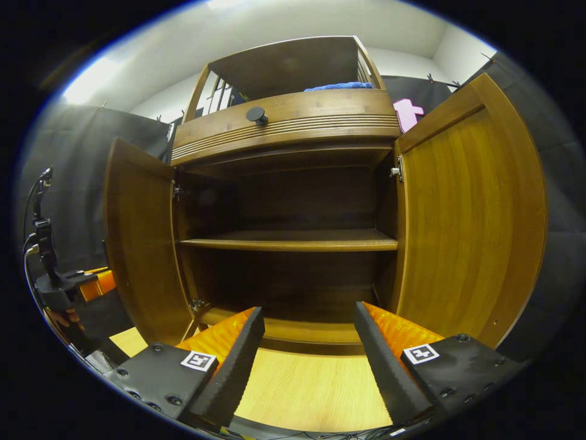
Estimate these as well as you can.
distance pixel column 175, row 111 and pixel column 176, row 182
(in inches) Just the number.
58.8

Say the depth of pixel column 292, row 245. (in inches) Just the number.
15.7

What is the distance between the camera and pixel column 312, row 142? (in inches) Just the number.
14.4

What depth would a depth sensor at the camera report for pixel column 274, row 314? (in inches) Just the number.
22.1

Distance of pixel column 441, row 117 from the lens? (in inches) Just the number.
5.5

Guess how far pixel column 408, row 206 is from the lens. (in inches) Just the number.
11.7

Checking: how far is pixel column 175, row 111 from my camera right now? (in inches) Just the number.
49.3

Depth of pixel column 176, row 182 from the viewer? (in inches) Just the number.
17.2

